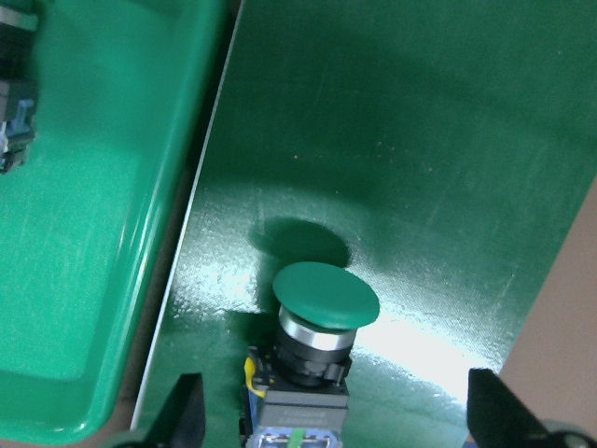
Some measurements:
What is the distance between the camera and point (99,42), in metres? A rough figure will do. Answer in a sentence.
The z-distance from the camera to point (99,42) is 0.19 metres.

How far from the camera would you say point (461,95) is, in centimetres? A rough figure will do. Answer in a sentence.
Point (461,95) is at a depth of 16 centimetres.

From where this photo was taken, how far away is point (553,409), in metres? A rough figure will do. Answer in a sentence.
Along the camera's viewing axis, point (553,409) is 0.31 metres out.

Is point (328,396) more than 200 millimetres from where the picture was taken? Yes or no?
no

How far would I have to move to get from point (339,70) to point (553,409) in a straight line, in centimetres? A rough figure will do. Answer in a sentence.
The 3D distance between point (339,70) and point (553,409) comes to 30 centimetres.

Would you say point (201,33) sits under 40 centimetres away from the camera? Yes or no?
yes

